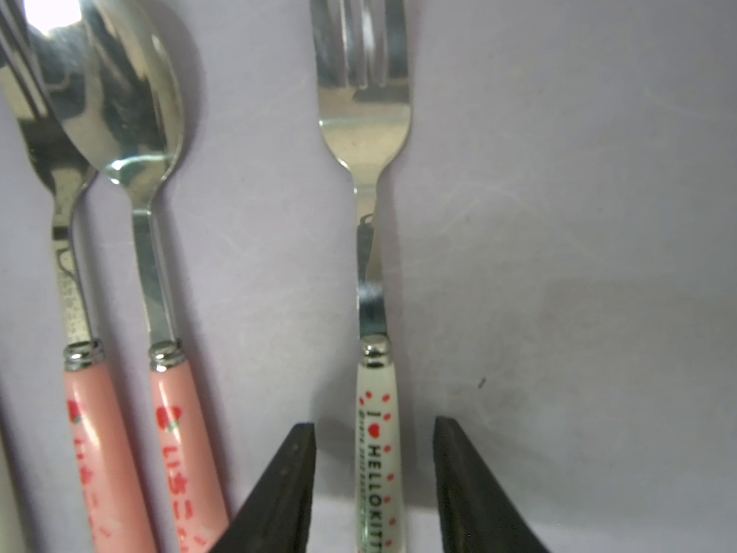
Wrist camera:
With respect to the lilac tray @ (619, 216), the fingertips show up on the left side of the frame.
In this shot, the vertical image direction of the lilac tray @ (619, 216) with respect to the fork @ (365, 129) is down.
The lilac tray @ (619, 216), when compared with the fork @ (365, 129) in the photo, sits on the right.
